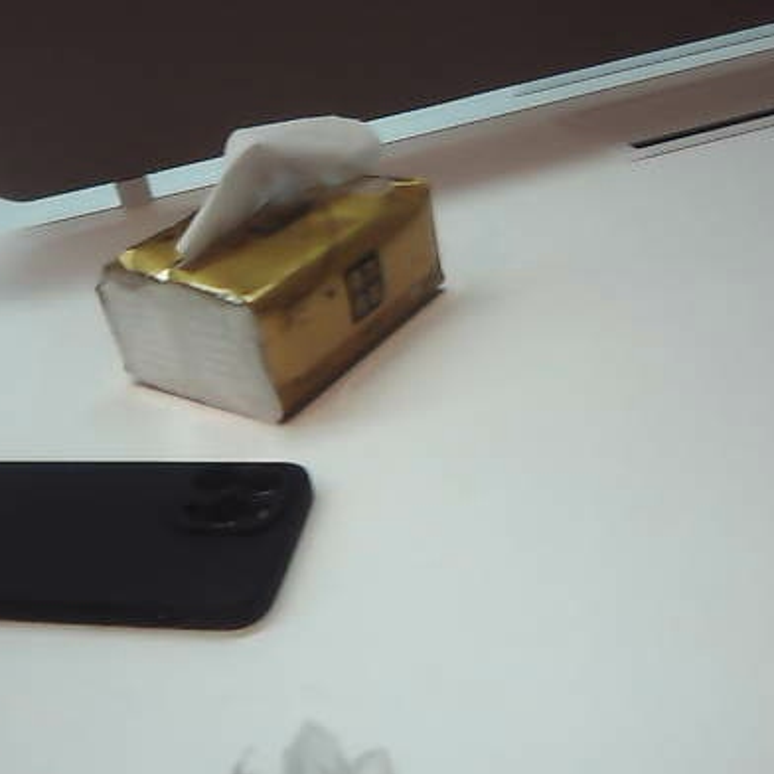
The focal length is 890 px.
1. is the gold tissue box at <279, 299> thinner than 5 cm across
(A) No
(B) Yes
A
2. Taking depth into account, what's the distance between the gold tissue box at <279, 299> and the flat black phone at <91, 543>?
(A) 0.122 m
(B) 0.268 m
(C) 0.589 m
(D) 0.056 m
A
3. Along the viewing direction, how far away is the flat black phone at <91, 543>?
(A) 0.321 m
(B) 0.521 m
A
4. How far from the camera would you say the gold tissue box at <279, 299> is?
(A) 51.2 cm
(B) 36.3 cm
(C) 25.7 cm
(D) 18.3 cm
B
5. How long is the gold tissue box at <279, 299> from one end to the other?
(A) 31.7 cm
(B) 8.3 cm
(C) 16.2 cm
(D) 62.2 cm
C
